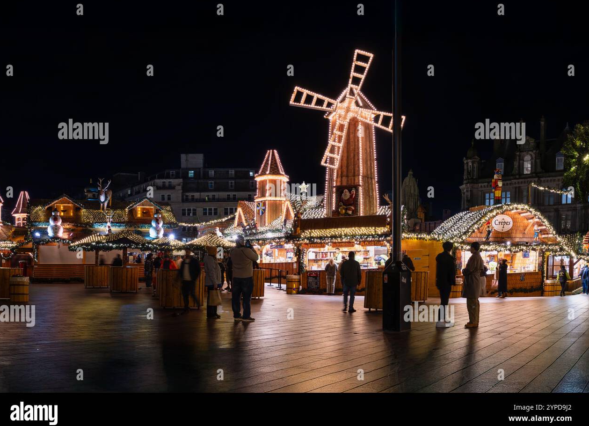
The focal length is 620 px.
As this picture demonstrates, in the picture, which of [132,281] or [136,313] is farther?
[132,281]

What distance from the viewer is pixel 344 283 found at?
16.7m

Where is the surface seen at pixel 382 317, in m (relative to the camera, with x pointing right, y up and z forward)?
(1.65, -1.94, 11.60)

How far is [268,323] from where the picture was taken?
496 inches

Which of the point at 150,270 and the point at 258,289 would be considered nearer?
the point at 258,289

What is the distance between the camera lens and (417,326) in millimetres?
12392

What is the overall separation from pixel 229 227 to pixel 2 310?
33.6 m

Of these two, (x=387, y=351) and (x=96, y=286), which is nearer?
(x=387, y=351)

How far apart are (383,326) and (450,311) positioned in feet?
18.8

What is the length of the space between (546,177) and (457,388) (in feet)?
219

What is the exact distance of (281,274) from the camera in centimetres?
3571

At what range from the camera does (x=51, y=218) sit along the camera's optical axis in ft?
158

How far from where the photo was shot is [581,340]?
10445mm

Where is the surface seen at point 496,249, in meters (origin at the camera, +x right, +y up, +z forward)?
(9.63, -1.75, 29.72)

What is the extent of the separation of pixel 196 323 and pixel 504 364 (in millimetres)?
6452

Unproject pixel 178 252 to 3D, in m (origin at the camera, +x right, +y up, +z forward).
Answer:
(-7.88, -2.69, 42.17)

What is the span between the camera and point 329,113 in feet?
117

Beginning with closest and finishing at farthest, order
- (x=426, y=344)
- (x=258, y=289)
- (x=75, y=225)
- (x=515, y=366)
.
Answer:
1. (x=515, y=366)
2. (x=426, y=344)
3. (x=258, y=289)
4. (x=75, y=225)

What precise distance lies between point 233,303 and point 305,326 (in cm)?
163

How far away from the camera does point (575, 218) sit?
65354mm

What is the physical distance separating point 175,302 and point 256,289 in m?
5.60

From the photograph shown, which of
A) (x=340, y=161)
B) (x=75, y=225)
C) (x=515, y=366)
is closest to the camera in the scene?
(x=515, y=366)

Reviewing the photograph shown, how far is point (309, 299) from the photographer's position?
2200 cm
